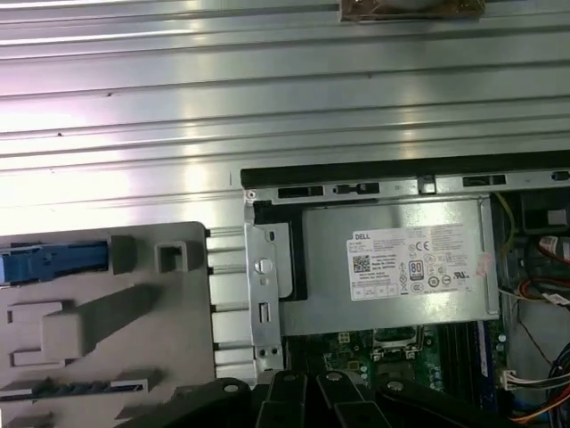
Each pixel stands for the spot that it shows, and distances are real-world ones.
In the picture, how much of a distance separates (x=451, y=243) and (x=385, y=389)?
141mm

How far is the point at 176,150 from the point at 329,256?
0.235 meters

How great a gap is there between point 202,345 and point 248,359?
5.1cm

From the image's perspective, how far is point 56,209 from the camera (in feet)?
1.225

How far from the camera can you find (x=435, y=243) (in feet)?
0.721

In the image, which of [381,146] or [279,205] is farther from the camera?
[381,146]

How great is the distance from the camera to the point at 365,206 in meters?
0.219

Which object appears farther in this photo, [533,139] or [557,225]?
[533,139]

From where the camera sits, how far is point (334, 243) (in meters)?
0.218

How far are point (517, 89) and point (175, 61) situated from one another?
379 mm

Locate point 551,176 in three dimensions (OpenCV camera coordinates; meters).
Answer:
(0.165, -0.025, 0.214)

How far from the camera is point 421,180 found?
0.212m

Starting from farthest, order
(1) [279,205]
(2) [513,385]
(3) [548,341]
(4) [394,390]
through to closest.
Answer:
1. (3) [548,341]
2. (2) [513,385]
3. (1) [279,205]
4. (4) [394,390]

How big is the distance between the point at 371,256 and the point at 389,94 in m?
0.239

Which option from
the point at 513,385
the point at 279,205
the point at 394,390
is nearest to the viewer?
the point at 394,390

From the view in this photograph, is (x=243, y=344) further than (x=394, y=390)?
Yes

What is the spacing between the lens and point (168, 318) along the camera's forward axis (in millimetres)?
365

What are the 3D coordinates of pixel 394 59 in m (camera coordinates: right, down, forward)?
(0.124, -0.175, 0.388)

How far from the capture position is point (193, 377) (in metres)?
0.362

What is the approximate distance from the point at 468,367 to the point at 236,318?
239mm

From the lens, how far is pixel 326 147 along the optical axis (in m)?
0.383

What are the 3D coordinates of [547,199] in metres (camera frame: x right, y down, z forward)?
(0.172, -0.012, 0.228)

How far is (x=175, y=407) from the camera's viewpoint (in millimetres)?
95
